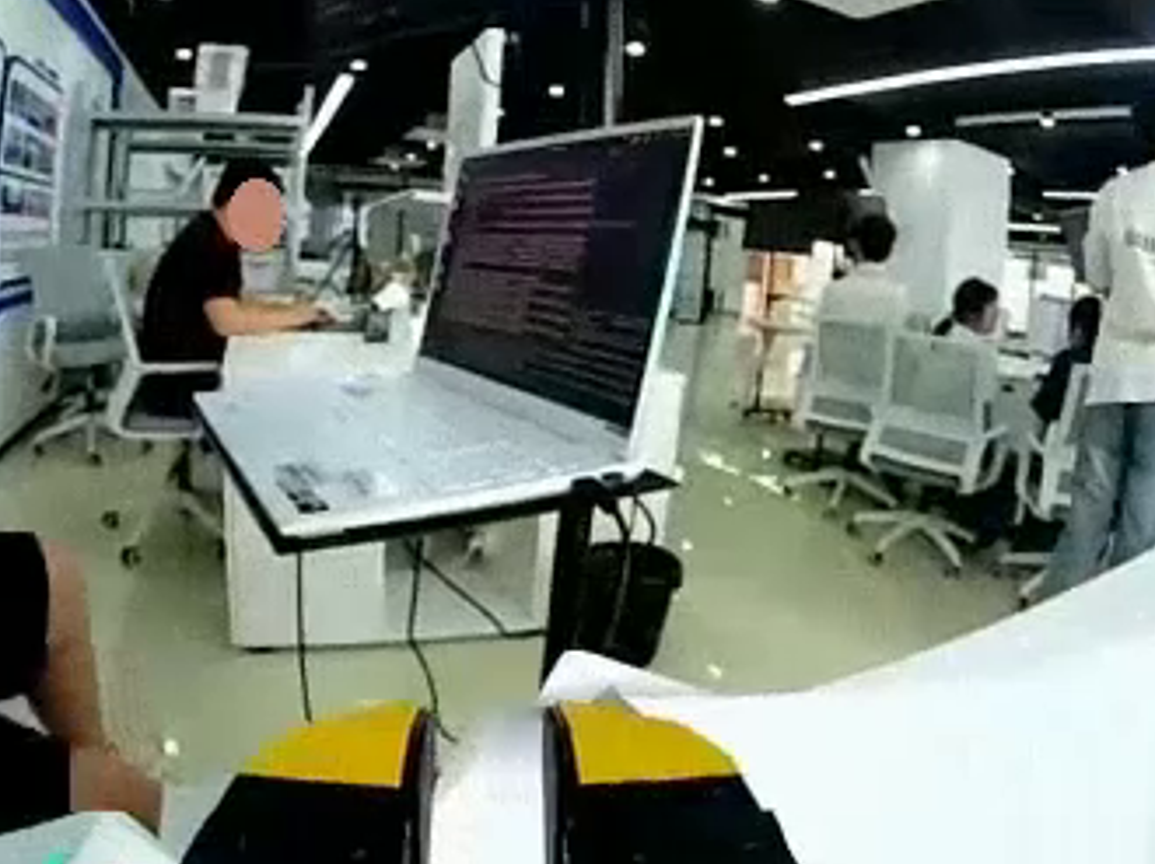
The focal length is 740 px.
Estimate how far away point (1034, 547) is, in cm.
238.2
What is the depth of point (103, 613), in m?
1.86
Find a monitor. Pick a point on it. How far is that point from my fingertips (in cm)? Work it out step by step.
Where the fingertips would meet: pixel (546, 674), depth ~ 12.8 cm
Monitor: pixel (565, 232), depth ~ 59.1 cm
Forward = object depth - fingertip depth = 59.1 - 12.8 = 46.3 cm
Right of the fingertips ~ 5.4 cm
Down from the fingertips ~ -17.0 cm
Distance = sqrt(forward**2 + right**2 + down**2) = sqrt(46.3**2 + 5.4**2 + (-17.0)**2) = 49.6 cm
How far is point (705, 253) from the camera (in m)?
5.04
